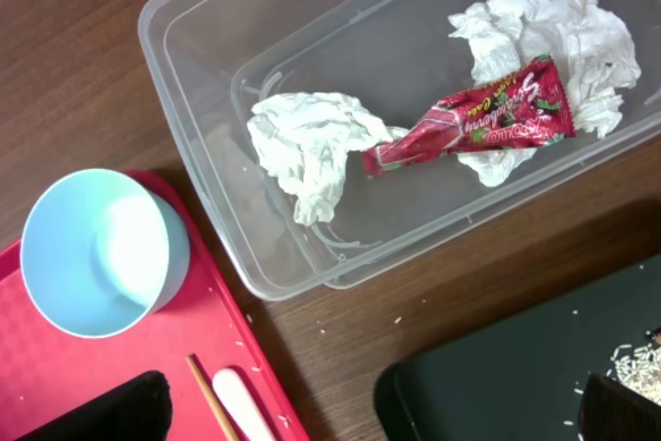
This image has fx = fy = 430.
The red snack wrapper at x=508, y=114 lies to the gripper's right.
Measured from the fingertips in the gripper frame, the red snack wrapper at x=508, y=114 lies 0.083 m right, 0.029 m up and 0.207 m forward.
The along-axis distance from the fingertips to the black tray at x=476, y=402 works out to 0.152 m.
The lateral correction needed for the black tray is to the right.
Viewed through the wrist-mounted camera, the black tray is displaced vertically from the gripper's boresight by 0.158 m down.
